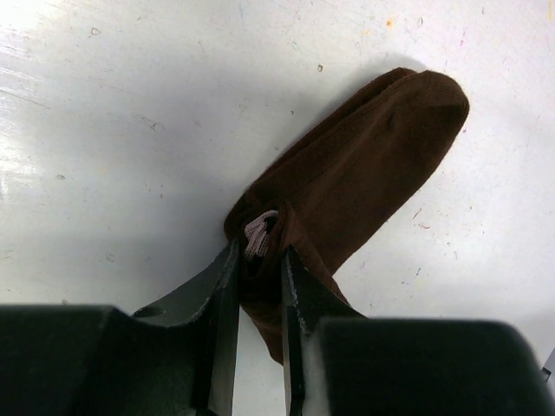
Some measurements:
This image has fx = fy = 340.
1. So how far away from us is point (22, 236) in this picture?
0.116 m
2. Work out which of point (214, 368) and point (433, 52) is closer to the camera.
Point (214, 368)
3. Estimate how far from the lens point (271, 128) is.
0.149 m
4. Estimate how far from the lens point (440, 244) is.
0.255 m
5. Find the distance between point (271, 128) and point (291, 260).
0.062 m
